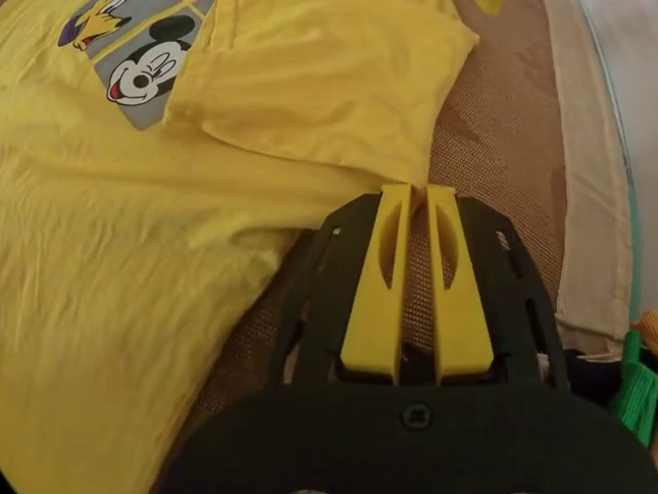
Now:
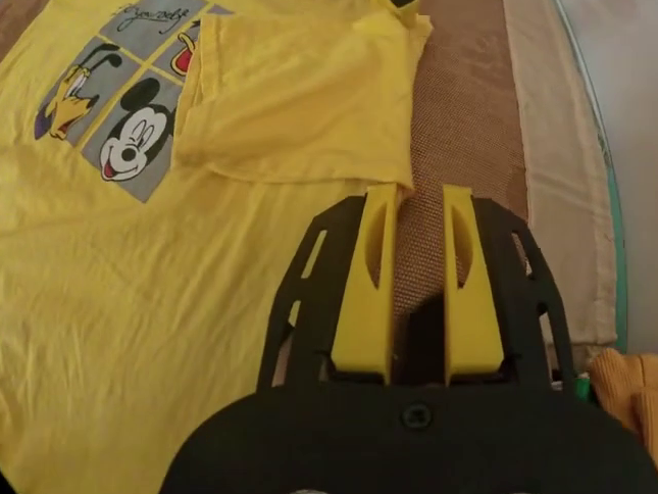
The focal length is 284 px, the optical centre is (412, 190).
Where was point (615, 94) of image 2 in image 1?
[642, 125]
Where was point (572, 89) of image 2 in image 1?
[601, 115]
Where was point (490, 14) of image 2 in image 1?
[531, 30]
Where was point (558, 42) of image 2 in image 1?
[591, 69]
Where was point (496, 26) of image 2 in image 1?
[536, 41]
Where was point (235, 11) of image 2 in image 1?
out of view
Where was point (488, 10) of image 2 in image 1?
[530, 26]
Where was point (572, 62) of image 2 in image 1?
[603, 90]
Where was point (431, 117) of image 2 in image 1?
[472, 109]
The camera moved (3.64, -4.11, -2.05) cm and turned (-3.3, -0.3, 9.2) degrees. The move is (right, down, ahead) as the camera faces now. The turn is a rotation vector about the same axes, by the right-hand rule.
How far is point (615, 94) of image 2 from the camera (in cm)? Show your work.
Match in image 1: (642, 125)
Lens distortion: too large to triangulate
Depth ≈ 49.1 cm
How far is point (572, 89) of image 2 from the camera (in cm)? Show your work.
Match in image 1: (601, 115)
Lens distortion: too large to triangulate
Depth ≈ 53.6 cm
